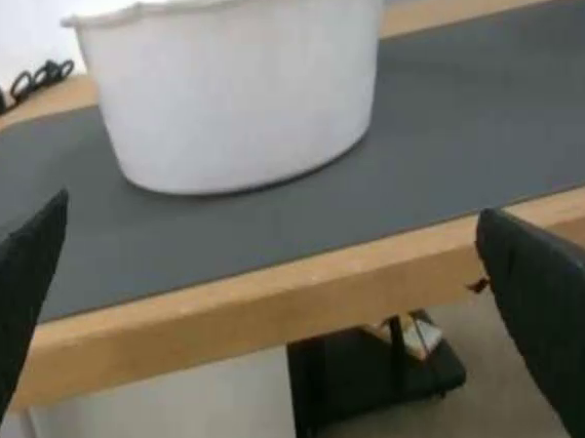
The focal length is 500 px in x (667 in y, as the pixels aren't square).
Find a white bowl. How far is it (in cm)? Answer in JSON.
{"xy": [233, 74], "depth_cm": 27.9}
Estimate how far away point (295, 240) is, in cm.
26.8
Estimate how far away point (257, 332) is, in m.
0.250
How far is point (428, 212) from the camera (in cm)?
26.4
